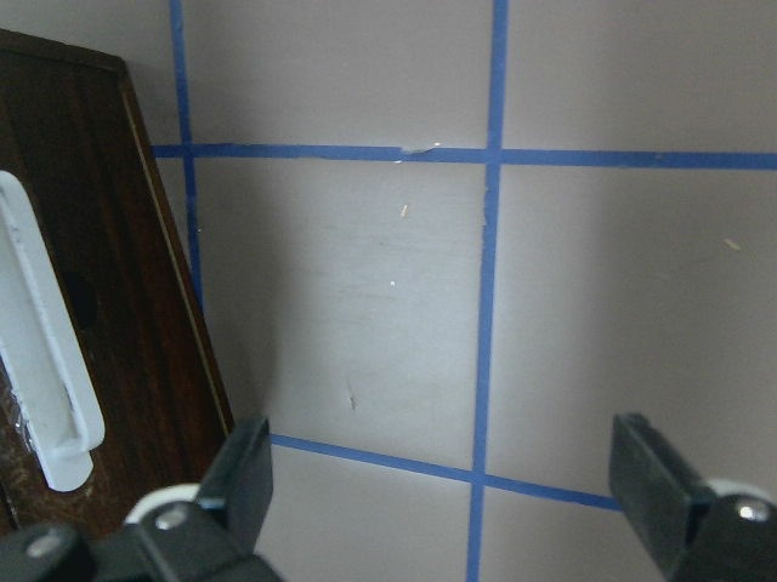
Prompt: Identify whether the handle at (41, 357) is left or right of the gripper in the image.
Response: Left.

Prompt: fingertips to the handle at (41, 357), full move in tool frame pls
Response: Left 21.4 cm, down 3.2 cm, forward 14.9 cm.

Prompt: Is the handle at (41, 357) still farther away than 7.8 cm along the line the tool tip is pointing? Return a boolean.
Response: True

